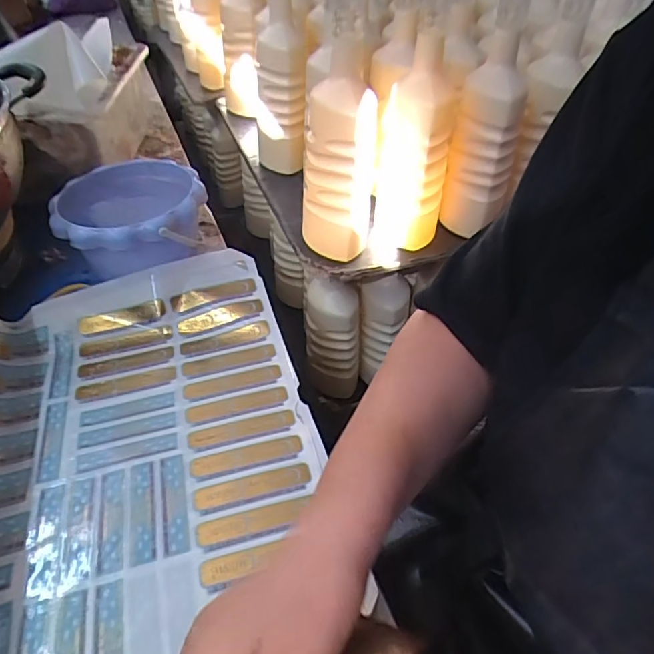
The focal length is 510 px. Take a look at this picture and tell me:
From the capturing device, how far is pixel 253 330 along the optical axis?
1.747 ft

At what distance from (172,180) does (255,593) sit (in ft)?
1.59

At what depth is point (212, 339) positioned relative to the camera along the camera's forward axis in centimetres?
53.2

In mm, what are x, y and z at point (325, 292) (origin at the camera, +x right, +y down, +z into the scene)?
(-2, -46, 684)

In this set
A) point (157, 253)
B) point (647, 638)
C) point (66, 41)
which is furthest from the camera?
point (66, 41)

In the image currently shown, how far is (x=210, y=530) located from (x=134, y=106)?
28.78 inches

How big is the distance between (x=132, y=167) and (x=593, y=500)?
559 mm

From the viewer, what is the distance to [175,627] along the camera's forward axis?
1.114 feet

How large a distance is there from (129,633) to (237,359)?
0.819 feet

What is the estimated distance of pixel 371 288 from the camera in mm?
696

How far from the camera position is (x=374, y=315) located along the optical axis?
0.72m

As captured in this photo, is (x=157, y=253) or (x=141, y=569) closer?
(x=141, y=569)

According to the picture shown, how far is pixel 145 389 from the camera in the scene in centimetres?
49.0

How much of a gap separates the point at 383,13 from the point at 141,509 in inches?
31.41

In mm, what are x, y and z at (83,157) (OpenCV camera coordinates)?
(-325, -225, 679)

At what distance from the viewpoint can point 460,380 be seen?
33.4 centimetres

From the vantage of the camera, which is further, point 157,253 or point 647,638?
point 157,253

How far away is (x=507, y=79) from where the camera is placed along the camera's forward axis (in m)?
0.52

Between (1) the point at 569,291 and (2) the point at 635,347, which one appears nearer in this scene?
(2) the point at 635,347

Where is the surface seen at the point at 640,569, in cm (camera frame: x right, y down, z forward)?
(13.3, 10.3, 21.7)

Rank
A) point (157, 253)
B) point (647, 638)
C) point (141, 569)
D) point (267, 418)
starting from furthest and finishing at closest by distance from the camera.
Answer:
point (157, 253) → point (267, 418) → point (141, 569) → point (647, 638)

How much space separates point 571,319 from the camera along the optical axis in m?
0.25

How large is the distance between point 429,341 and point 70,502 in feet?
1.01
